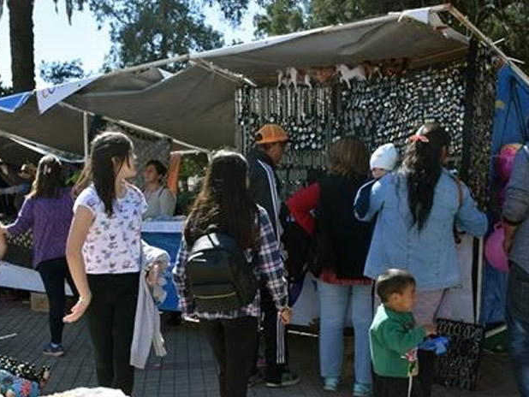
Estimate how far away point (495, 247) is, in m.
4.660
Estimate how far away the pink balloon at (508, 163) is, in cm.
507.4
